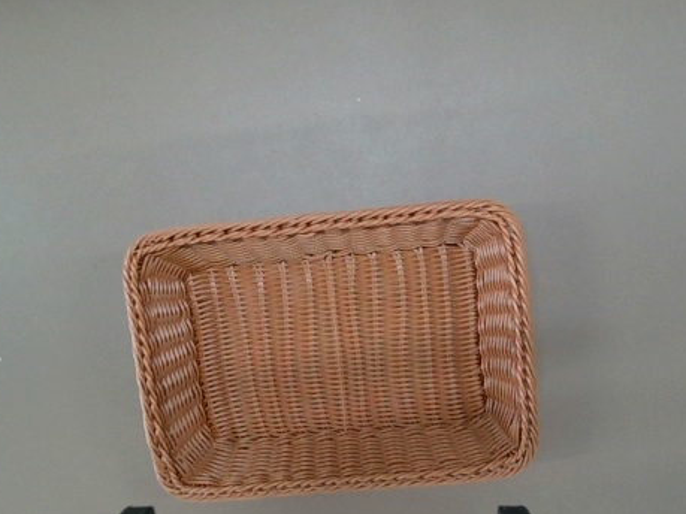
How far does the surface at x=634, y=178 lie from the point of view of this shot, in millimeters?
528
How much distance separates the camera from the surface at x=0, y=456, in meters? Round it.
0.58
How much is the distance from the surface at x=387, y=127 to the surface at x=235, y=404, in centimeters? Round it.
30
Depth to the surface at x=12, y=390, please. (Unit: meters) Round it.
0.58
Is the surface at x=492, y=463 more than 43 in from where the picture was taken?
nope
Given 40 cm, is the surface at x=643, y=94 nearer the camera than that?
nope
